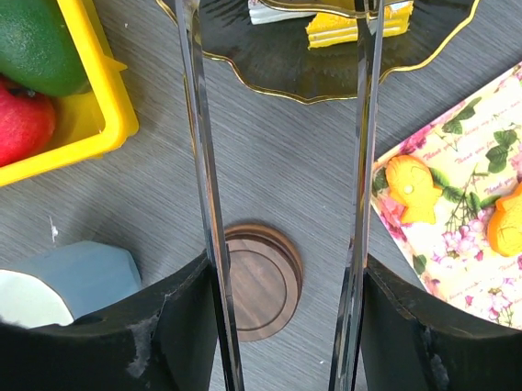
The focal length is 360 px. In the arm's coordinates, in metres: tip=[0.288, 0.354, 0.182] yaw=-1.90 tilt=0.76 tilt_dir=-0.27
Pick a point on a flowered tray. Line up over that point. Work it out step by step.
Flowered tray: pixel (521, 128)
Where the gripper would land: (300, 214)
Gap right in the picture: about 0.177 m
Gap up in the picture: about 0.074 m
Picture right, in the arm's axes = (cos(yaw), sin(yaw)) = (cos(-1.90), sin(-1.90)) = (-0.323, -0.946)
Picture up, in the arm's axes = (-sin(yaw), cos(yaw)) = (0.946, -0.323)
Move = gap right * picture right + gap up * picture up = 0.177 * (-0.323, -0.946) + 0.074 * (0.946, -0.323) = (0.013, -0.191) m
Target = tip + move = (0.288, 0.354) + (0.013, -0.191) = (0.301, 0.163) m
Length of the move = sqrt(0.013^2 + (-0.191)^2) = 0.191 m
Lined up already (within 0.02 m)? 0.191 >= 0.02, so no
